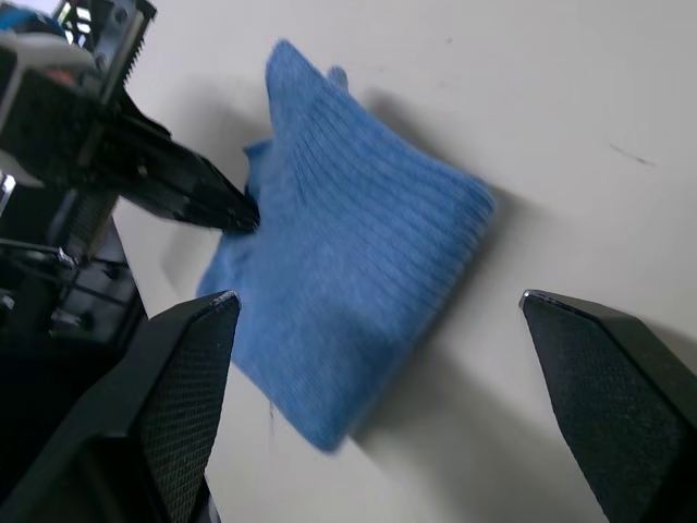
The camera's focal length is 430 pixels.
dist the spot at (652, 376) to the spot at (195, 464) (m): 0.08
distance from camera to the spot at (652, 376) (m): 0.06
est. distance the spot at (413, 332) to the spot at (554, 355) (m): 0.04
